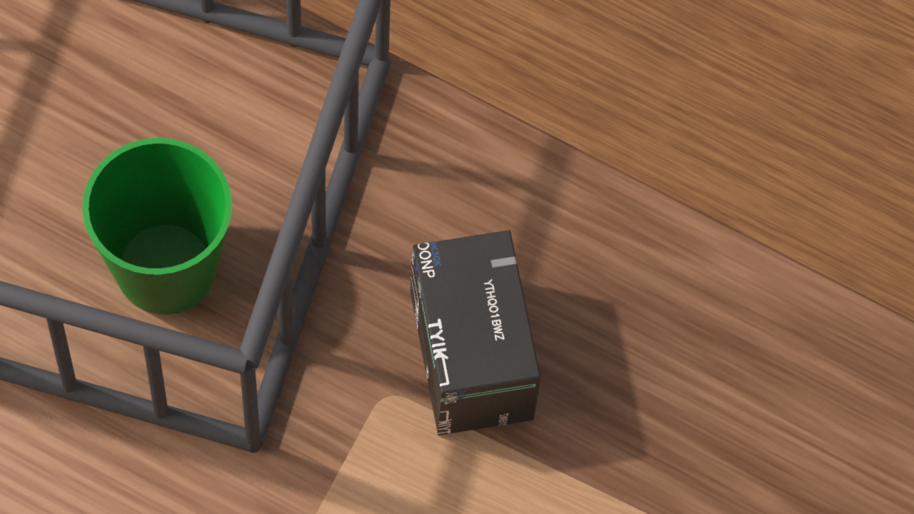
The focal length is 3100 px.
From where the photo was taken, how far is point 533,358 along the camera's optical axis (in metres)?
1.45

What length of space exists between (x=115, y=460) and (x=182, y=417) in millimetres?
39

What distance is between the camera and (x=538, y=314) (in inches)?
60.18

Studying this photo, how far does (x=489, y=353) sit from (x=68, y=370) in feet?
0.66

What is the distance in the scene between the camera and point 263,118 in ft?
5.13

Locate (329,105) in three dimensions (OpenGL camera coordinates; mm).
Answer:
(-59, 70, -1438)

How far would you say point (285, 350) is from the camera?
1504 mm

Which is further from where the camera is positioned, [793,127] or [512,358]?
[793,127]

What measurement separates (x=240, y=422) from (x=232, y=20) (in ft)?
0.70

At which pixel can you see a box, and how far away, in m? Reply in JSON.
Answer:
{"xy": [474, 332], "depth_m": 1.458}

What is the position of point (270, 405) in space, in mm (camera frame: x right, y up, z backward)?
(-90, -71, -1493)

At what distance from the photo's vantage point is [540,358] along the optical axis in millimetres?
1520

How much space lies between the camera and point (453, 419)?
148.3cm

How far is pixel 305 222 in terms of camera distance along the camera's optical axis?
1418 mm

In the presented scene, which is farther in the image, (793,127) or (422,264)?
(793,127)

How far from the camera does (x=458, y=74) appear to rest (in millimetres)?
2385

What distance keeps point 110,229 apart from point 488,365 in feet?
0.66

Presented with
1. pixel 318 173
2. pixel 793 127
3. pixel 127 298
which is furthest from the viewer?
pixel 793 127
